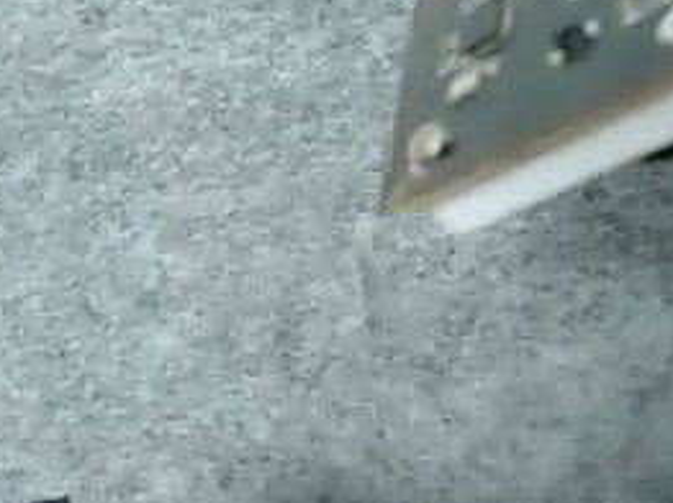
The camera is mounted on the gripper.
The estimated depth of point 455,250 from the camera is 202 millimetres.
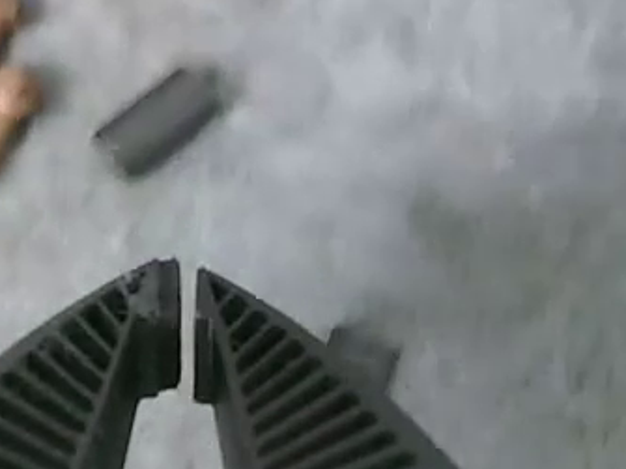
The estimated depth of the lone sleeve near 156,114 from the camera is 225 millimetres.
